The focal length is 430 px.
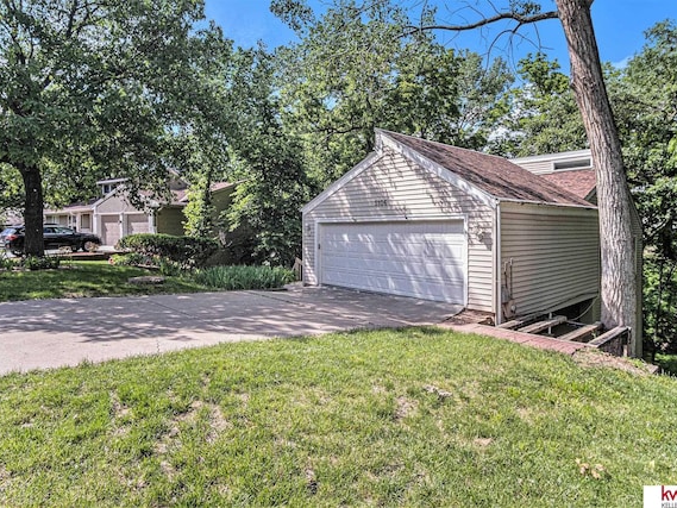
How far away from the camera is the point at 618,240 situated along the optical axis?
6933mm

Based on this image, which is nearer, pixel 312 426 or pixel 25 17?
pixel 312 426

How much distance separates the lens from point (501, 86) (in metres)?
22.4

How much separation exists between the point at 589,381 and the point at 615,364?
101cm

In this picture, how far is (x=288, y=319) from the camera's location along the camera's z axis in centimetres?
731

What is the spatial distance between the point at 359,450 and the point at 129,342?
12.1 ft

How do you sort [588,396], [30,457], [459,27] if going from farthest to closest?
[459,27], [588,396], [30,457]

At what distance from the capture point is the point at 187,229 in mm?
19452

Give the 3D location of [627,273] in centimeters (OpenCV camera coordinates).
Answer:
(479, 32, 694)

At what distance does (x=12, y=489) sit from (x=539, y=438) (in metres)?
3.63

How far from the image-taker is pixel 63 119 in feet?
29.2

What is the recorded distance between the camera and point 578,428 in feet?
11.6

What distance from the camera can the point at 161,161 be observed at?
12859mm

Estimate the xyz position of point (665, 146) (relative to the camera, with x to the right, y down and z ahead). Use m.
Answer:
(8.09, -2.64, 10.34)

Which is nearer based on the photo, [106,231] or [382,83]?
[382,83]

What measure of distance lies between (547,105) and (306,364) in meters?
21.0

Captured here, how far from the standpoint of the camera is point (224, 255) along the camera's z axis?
58.7ft

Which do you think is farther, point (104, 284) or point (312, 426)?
point (104, 284)

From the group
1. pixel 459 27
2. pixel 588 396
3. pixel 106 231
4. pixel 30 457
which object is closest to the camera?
pixel 30 457

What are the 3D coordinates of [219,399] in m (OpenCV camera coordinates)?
(-1.02, 1.25, 3.70)

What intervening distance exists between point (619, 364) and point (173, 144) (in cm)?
1247

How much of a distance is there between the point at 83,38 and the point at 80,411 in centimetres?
1181

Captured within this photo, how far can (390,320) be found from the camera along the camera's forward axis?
7297mm
